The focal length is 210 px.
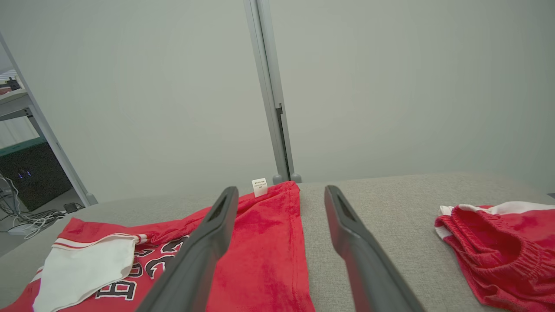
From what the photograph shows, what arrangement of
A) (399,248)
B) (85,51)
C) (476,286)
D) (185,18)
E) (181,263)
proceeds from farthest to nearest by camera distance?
(85,51)
(185,18)
(399,248)
(476,286)
(181,263)

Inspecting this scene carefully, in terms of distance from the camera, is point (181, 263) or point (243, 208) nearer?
point (181, 263)

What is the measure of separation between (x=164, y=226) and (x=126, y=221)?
15.6 centimetres

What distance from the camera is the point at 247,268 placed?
0.265m

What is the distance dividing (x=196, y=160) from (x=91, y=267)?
1.990 ft

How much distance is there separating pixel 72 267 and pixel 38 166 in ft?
6.857

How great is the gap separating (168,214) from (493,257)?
496 mm

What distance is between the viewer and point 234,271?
0.262 meters

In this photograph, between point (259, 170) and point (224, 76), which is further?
point (259, 170)

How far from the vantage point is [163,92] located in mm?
771

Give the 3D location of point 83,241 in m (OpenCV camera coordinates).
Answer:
(-0.315, 0.113, 0.336)

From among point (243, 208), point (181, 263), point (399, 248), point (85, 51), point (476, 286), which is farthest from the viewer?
point (85, 51)

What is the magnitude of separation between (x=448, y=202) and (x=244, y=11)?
719mm

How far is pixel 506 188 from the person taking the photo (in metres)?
0.332

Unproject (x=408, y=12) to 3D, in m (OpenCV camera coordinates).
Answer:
(0.364, -0.442, 0.568)

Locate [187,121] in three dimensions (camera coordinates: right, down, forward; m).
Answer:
(-0.338, -0.192, 0.803)

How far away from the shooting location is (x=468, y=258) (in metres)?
0.220

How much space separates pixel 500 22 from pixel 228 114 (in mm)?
844

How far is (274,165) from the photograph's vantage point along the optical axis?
82.2 centimetres

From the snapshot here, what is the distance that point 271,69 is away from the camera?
69.0cm

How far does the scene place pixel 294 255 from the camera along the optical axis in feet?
0.878

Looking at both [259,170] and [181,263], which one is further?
[259,170]

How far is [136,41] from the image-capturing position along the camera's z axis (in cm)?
71.4
